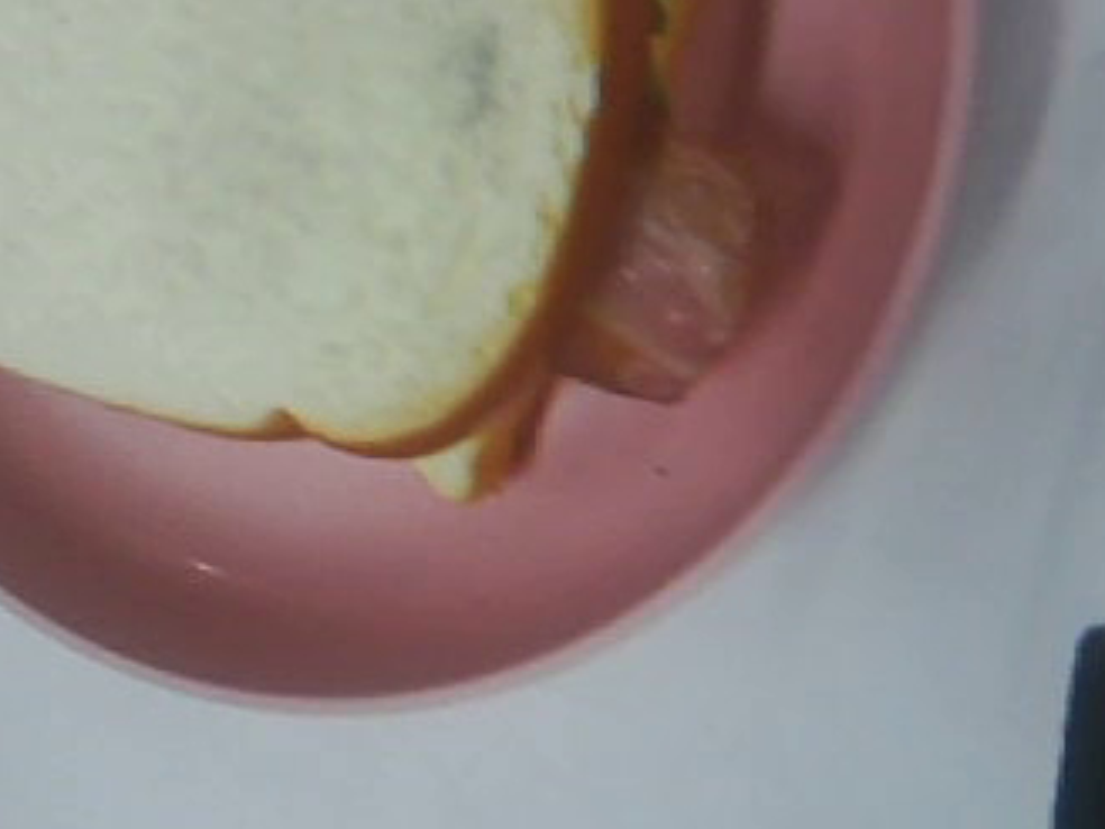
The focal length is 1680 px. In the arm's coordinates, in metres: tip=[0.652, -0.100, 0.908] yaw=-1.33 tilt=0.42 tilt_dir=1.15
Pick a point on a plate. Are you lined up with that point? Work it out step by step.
Plate: pixel (230, 567)
Where the gripper would land: (764, 463)
Error right in the image: about -0.094 m
Error up in the image: about -0.028 m
Image right, in the arm's axes = (cos(yaw), sin(yaw)) = (cos(-1.33), sin(-1.33)) = (0.238, -0.971)
Image up, in the arm's axes = (-sin(yaw), cos(yaw)) = (0.971, 0.238)
Move = error right * image right + error up * image up = -0.094 * (0.238, -0.971) + (-0.028) * (0.971, 0.238) = (-0.050, 0.085) m
New position = tip + move = (0.652, -0.100) + (-0.050, 0.085) = (0.602, -0.015) m
Length of the move = sqrt((-0.050)^2 + 0.085^2) = 0.099 m
Lined up (within 0.02 m)? 0.099 >= 0.02, so no
